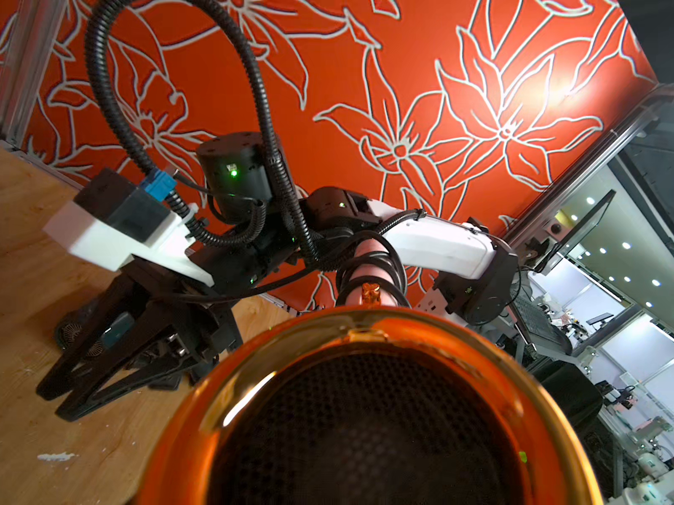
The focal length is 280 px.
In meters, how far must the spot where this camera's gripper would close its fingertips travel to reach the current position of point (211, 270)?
0.193

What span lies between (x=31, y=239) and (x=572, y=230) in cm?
96.4

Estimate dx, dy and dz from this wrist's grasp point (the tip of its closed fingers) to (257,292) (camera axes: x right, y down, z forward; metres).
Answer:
(-0.082, -0.014, 0.177)

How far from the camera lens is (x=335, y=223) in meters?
0.298

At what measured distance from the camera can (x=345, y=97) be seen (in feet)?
1.949

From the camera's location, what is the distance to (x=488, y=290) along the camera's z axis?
39.5 cm

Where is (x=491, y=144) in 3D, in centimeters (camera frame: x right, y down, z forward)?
(36.5, -23.8, 62.5)

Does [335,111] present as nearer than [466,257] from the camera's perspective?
No

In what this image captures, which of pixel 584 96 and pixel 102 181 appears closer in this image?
pixel 102 181

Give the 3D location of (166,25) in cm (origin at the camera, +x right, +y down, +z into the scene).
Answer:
(-31.5, -39.8, 55.3)

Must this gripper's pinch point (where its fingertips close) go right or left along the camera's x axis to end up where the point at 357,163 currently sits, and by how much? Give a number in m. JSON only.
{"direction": "right", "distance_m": 0.040}

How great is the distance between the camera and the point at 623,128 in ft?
1.886

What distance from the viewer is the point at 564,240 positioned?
0.557m

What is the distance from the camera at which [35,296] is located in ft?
1.424

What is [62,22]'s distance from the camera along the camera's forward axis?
0.556 meters

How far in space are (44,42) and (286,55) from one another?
1.408 feet

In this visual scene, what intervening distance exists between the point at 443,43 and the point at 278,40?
1.078 feet

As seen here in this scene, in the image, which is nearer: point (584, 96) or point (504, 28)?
point (504, 28)

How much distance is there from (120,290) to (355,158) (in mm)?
512

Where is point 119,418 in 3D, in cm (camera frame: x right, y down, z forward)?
(-26.9, 19.5, 39.3)

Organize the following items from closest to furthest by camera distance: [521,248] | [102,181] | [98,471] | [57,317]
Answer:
[102,181] → [98,471] → [57,317] → [521,248]

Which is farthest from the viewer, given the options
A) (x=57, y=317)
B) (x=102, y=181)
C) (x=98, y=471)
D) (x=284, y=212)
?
(x=57, y=317)

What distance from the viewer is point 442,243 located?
35.7 centimetres

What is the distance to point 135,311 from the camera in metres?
0.263

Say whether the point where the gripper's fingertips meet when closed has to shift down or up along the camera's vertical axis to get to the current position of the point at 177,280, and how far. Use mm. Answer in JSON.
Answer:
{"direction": "up", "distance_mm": 28}

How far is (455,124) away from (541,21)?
237 mm

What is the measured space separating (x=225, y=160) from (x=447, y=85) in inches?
21.28
